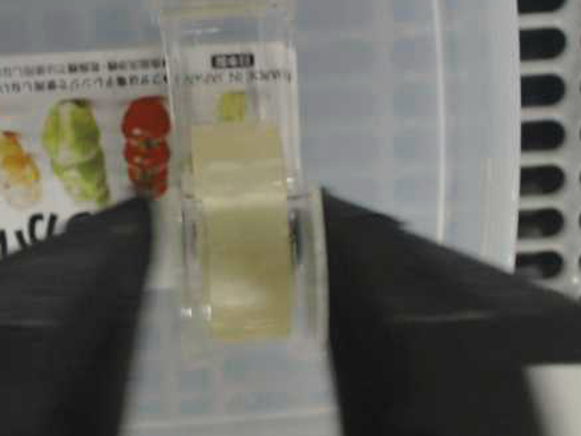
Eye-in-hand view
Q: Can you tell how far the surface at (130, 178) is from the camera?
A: 183 millimeters
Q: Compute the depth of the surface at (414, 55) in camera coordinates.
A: 186 millimeters
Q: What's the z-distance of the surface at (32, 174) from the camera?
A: 181 millimeters
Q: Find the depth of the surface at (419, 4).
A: 184 millimeters
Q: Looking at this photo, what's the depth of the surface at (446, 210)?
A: 195 millimeters
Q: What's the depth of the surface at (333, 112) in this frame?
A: 189 millimeters
